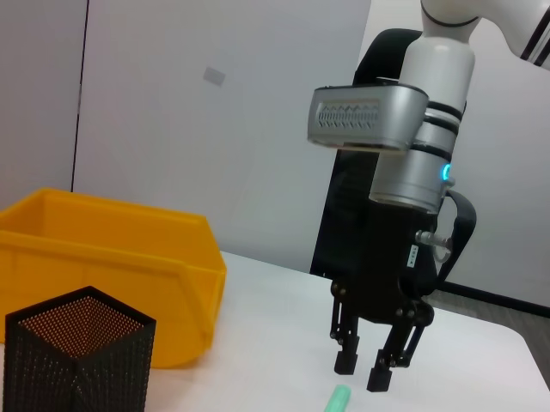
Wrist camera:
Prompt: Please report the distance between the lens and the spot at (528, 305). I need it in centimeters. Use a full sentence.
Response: The distance from the camera to the spot at (528, 305) is 279.6 centimeters.

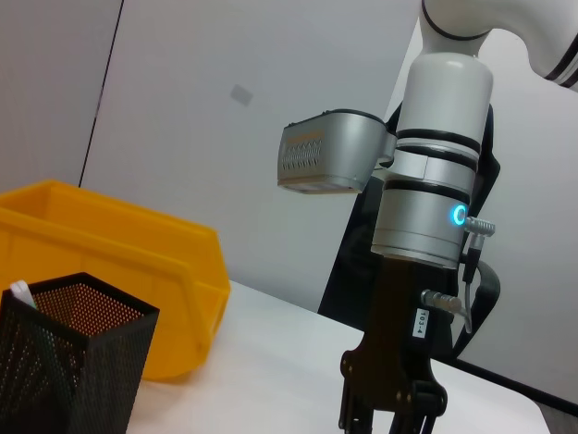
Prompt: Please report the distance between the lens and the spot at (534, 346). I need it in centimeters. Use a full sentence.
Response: The distance from the camera to the spot at (534, 346) is 267.2 centimeters.

